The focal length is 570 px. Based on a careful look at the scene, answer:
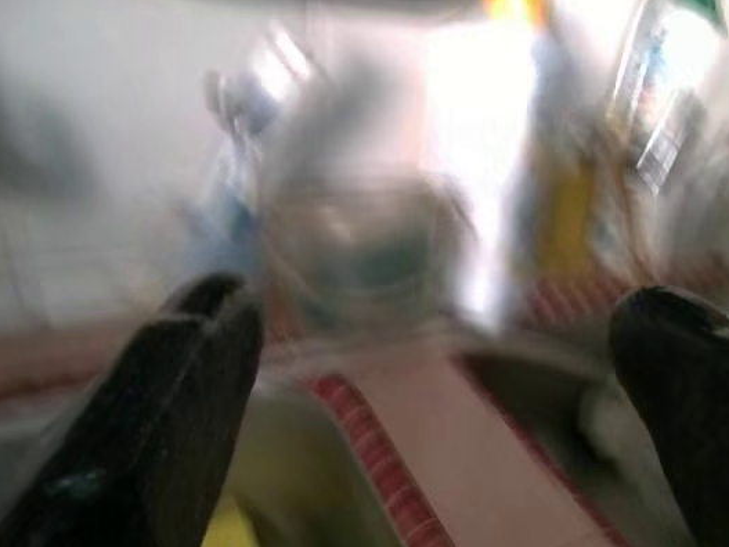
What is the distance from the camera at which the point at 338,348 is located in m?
0.339

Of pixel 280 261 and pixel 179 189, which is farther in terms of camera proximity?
pixel 179 189

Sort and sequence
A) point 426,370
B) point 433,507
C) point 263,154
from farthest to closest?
point 426,370 → point 263,154 → point 433,507

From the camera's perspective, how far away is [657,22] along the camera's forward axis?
1.374ft

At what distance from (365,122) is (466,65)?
8.7 centimetres

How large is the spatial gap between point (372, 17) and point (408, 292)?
0.191 metres

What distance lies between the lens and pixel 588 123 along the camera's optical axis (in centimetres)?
47.3

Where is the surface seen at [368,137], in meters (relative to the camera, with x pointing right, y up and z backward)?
(0.003, 0.100, -0.408)

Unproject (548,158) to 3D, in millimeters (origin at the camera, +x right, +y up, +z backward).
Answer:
(128, 80, -376)

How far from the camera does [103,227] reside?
36.5 cm

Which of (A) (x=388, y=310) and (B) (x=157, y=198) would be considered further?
(B) (x=157, y=198)

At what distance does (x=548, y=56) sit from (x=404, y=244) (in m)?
0.147

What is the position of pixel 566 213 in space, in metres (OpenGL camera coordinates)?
(0.175, 0.052, -0.469)

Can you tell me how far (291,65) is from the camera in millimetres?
291

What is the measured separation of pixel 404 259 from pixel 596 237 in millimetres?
262

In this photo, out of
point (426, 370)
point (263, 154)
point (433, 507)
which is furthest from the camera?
point (426, 370)

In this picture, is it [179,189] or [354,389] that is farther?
[179,189]

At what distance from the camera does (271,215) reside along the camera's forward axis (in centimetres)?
33.0

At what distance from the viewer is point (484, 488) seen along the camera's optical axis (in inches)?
10.30

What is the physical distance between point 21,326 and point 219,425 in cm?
34.8

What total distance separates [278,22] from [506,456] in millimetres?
292

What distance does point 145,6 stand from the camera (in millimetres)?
323

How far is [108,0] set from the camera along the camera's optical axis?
0.315 metres
